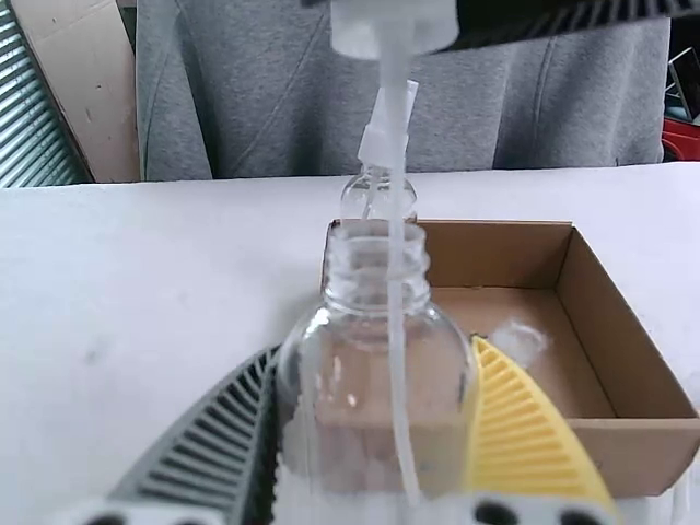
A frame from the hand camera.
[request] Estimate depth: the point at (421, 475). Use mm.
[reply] 92 millimetres.
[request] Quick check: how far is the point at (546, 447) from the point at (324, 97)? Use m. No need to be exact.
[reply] 0.42 metres.
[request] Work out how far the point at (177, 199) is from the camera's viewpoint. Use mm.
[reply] 427 millimetres.
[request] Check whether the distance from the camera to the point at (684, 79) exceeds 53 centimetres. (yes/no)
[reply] Yes.
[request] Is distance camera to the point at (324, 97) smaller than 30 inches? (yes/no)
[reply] Yes.
